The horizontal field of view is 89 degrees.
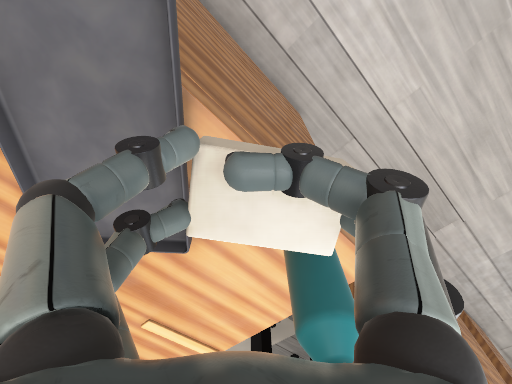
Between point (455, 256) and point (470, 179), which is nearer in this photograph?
point (470, 179)

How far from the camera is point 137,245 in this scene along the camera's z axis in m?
0.113

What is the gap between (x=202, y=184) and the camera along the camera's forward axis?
127 mm

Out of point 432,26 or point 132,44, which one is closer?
point 132,44

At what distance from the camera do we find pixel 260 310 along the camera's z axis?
0.470 metres

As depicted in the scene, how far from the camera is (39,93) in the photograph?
25.6 centimetres

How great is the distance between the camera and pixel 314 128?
106.4cm

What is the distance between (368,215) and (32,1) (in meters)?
0.305

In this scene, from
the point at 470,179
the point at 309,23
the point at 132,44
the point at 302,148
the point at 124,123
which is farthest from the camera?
the point at 470,179

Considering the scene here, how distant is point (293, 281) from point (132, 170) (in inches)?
7.65

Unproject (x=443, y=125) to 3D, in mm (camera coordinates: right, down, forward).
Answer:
(760, -270, 1066)

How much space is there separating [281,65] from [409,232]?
3.227 ft

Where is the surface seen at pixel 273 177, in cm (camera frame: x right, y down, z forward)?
(0.6, -0.5, 9.5)

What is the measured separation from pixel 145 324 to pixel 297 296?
374mm

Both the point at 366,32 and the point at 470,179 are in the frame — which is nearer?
the point at 366,32

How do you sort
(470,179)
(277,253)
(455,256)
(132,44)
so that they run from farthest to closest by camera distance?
(455,256) → (470,179) → (277,253) → (132,44)

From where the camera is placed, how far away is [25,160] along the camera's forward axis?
29.1 cm

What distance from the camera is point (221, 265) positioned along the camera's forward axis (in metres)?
0.402

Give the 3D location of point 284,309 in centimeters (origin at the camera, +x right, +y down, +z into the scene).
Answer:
(5.1, 21.0, 47.0)

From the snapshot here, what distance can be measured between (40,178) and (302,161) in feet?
1.132

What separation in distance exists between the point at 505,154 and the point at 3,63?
1598mm

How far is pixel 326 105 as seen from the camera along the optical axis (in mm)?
1013

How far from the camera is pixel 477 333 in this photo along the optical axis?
163.0 cm
